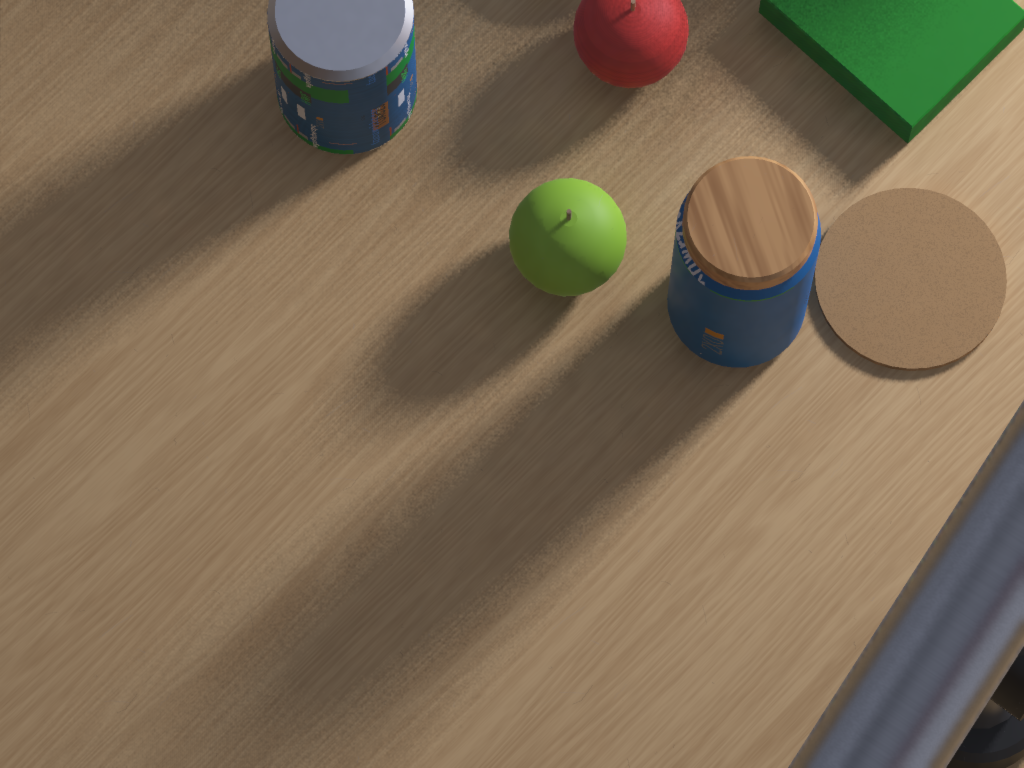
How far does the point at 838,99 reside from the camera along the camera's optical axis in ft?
7.259

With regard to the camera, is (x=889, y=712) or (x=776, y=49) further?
(x=776, y=49)

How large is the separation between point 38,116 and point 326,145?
155 mm

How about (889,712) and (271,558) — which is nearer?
(889,712)

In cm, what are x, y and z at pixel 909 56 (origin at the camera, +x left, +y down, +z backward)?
(-20.9, -17.2, -219.4)

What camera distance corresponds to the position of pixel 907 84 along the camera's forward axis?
218.9cm

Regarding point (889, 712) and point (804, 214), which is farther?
point (804, 214)

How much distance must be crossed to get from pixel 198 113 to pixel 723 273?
12.92 inches

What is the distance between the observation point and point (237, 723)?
2.106m

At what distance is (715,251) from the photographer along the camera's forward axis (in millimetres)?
2046

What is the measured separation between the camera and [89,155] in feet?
7.220

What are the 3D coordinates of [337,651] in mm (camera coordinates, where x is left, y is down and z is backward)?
(88, 136, -2117)

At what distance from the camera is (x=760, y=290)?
80.98 inches

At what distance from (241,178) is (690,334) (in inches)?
10.01

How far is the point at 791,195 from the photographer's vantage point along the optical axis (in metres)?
2.055

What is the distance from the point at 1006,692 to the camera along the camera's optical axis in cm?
195.4

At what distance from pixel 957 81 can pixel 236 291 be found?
1.290 ft

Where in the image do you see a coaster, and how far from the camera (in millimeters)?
(910, 279), 2177 millimeters
